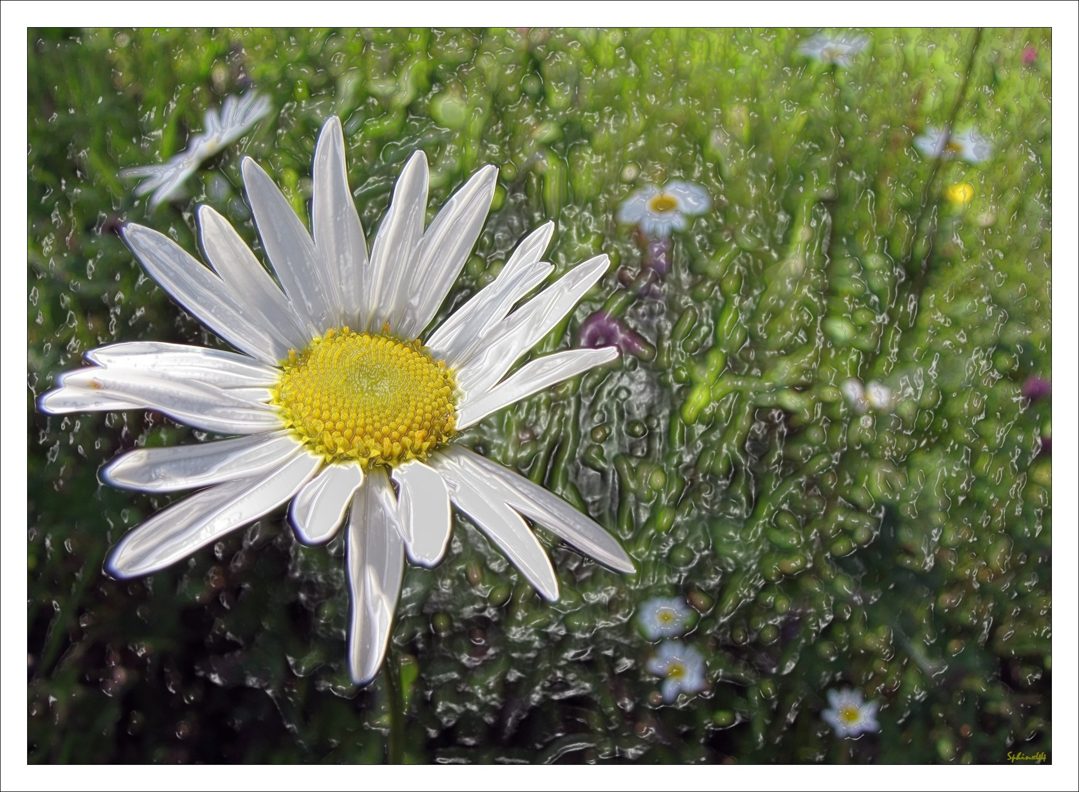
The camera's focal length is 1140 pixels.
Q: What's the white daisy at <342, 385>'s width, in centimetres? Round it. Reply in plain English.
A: Approximately 5cm.
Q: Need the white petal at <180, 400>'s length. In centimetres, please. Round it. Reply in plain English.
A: It measures roughly 2cm.
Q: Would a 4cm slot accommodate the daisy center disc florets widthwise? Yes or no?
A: yes
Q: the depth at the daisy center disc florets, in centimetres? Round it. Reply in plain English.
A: About 10cm from the camera.
